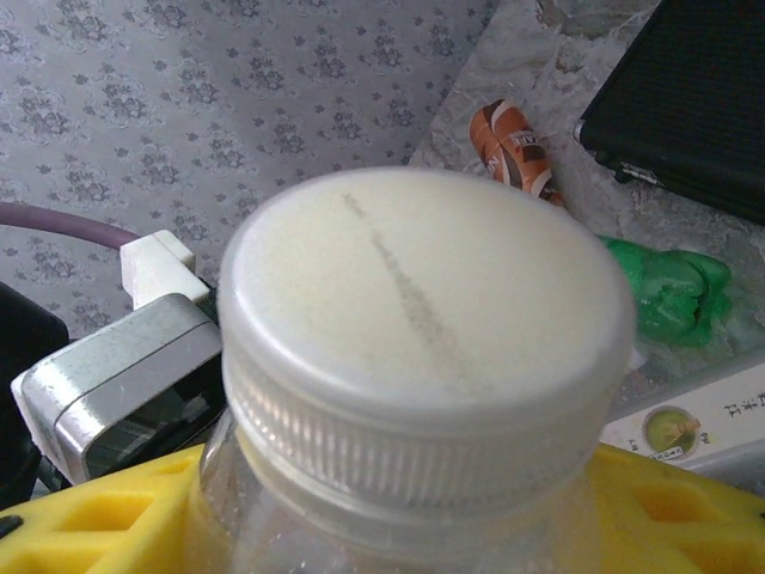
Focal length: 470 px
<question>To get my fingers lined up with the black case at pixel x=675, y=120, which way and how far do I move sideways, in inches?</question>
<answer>right: 7.7 inches</answer>
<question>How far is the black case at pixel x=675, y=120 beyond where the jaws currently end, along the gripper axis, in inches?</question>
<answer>10.2 inches</answer>
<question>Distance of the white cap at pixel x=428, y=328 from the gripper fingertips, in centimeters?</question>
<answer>4.9 centimeters</answer>
